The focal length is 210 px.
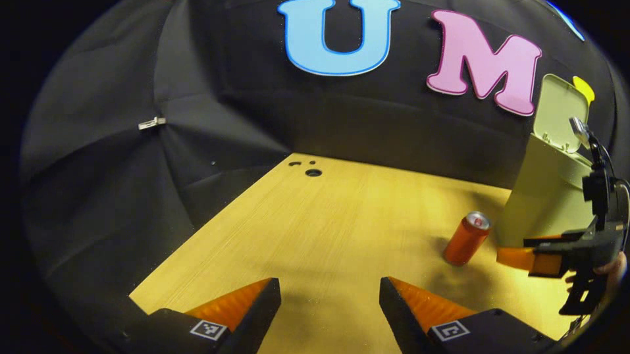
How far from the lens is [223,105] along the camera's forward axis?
673 millimetres

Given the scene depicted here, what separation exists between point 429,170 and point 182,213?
0.91m

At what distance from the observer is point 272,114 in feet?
2.17

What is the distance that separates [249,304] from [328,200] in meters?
0.45

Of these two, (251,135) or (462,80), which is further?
(251,135)

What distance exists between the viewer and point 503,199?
536 mm

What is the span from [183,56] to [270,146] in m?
0.52

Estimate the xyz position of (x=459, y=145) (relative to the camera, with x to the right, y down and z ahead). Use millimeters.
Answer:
(436, -119, 529)

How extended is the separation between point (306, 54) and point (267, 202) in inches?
18.85

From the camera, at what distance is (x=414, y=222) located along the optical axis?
455 millimetres

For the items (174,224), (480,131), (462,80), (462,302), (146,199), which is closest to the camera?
(462,302)

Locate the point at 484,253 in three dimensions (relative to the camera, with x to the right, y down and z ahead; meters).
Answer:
(0.378, 0.188, 0.326)

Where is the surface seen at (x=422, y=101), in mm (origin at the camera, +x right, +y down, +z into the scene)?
(292, -243, 497)

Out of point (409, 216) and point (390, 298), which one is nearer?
point (390, 298)

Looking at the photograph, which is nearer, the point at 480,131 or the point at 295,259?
the point at 295,259

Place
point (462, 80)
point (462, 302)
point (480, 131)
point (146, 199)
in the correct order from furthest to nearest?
point (146, 199) > point (480, 131) > point (462, 80) > point (462, 302)

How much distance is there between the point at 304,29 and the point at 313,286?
0.69 meters

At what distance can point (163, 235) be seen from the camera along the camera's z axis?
60.9 cm

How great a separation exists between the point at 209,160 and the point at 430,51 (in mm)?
817

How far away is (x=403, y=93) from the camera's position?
1.644ft

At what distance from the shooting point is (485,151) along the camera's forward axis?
0.50 meters

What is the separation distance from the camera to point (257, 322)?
0.09 meters

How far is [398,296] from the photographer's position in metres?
0.11
